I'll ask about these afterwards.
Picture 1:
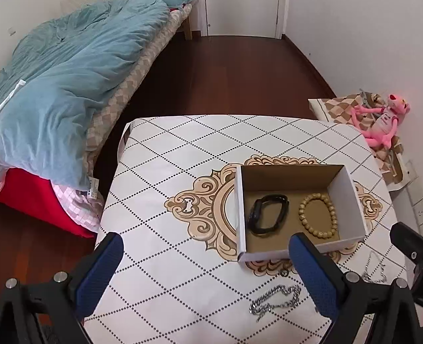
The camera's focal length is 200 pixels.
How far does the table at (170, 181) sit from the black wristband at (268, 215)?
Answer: Somewhere around 174mm.
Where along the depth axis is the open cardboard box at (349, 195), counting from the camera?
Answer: The depth is 256mm.
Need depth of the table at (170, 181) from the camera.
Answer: I'd say 349mm.
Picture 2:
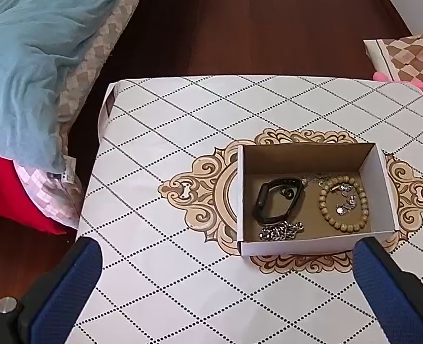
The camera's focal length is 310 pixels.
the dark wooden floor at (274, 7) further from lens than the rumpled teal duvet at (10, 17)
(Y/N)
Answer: Y
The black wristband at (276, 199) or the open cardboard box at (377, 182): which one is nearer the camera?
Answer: The closer one is the open cardboard box.
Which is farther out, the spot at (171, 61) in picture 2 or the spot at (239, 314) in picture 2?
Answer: The spot at (171, 61) in picture 2 is further away.
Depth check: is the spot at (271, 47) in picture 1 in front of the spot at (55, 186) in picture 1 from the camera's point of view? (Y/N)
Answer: N
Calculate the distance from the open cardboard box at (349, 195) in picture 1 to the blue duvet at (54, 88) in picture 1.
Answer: About 585mm, straight-line.
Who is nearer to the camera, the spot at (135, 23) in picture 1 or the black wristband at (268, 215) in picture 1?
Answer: The black wristband at (268, 215) in picture 1 is closer to the camera.
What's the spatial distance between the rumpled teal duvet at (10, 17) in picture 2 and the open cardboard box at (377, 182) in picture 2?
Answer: Close to 664mm.
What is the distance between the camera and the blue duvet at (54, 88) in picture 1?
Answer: It's 309mm away.
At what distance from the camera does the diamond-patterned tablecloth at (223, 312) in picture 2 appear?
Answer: Roughly 345mm from the viewpoint.
